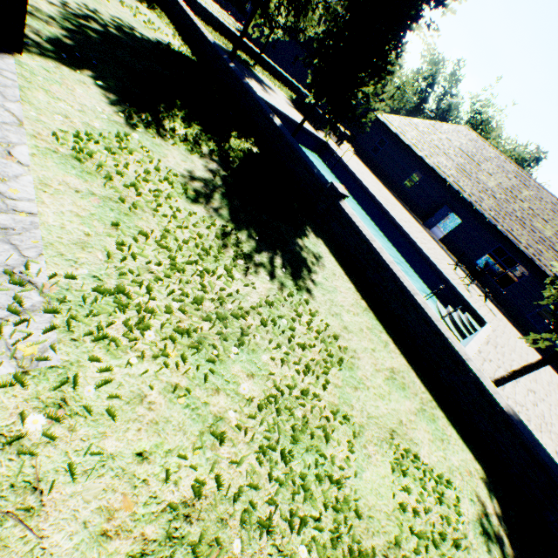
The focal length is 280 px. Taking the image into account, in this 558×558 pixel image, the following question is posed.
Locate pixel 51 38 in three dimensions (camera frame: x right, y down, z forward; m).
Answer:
(-4.03, -4.25, 4.93)

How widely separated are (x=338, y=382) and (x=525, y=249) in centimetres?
2327

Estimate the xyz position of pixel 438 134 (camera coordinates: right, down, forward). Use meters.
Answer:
(14.69, -13.25, 25.62)

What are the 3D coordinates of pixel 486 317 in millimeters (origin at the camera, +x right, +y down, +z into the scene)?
(10685, 1994, 14336)

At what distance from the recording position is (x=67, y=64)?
4.74 metres

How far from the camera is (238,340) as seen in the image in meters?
3.18

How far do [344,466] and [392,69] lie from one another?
10.2 meters

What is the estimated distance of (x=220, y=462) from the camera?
2277 millimetres

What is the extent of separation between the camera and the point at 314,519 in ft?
8.04

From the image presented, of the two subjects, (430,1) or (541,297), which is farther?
(541,297)

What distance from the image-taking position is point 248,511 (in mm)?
2105

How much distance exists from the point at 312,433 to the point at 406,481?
1.55 meters

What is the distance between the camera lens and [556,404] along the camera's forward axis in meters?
11.4

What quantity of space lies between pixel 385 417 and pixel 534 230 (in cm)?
2465

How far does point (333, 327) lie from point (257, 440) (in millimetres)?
2440

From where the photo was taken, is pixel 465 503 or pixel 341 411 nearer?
pixel 341 411

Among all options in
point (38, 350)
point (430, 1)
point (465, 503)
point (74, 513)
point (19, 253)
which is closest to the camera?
point (74, 513)

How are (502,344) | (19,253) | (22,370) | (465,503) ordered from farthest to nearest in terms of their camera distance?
(502,344) > (465,503) > (19,253) > (22,370)

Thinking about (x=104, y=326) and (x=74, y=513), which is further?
(x=104, y=326)

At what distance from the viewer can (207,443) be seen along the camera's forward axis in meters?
2.31

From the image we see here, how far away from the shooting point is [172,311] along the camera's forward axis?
285 centimetres

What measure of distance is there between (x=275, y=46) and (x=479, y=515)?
45832 mm

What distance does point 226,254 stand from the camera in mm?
4109
